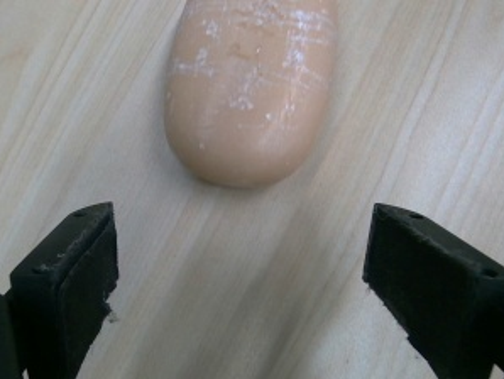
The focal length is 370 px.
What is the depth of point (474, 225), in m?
0.134
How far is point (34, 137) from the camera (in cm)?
15.2
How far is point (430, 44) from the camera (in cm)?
14.5
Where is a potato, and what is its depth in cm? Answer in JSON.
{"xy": [249, 83], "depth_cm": 12.0}
